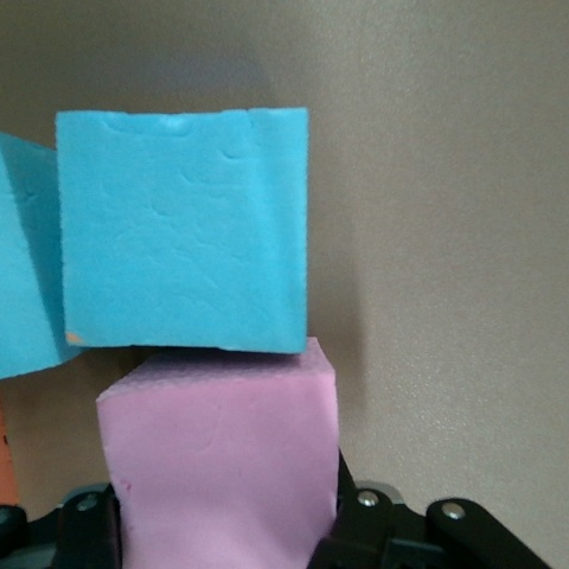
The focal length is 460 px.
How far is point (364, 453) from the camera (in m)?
0.174
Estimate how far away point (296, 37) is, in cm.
16.2
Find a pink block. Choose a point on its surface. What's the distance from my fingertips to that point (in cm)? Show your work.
Where the fingertips would meet: pixel (239, 453), depth ≈ 16.4 cm
Pink block: pixel (221, 439), depth ≈ 11.2 cm
Ahead = object depth - fingertip depth = 11.2 - 16.4 = -5.2 cm
Right of the fingertips ≈ -0.1 cm
Down from the fingertips ≈ -2.2 cm
Total distance = sqrt(ahead^2 + right^2 + down^2) = sqrt((-5.2)^2 + (-0.1)^2 + (-2.2)^2) = 5.6 cm
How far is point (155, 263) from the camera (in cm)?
11.1
